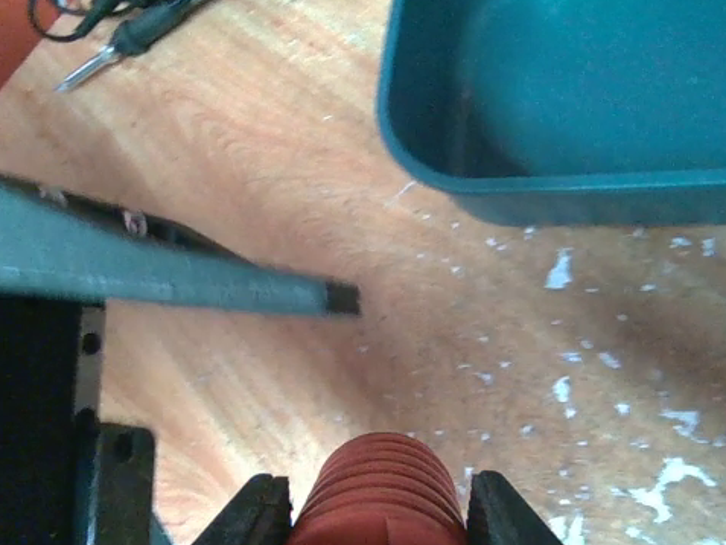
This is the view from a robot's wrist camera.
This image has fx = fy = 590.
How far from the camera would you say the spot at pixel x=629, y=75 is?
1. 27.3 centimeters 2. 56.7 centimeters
1
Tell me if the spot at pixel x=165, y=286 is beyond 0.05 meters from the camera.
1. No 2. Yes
2
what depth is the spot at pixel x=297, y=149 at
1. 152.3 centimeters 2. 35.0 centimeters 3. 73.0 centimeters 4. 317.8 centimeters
2
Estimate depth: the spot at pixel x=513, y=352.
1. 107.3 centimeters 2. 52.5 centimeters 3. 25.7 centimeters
3
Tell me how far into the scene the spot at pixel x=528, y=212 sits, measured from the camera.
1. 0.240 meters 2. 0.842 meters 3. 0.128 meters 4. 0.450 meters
1
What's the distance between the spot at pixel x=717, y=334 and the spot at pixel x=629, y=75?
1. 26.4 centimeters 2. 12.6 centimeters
2
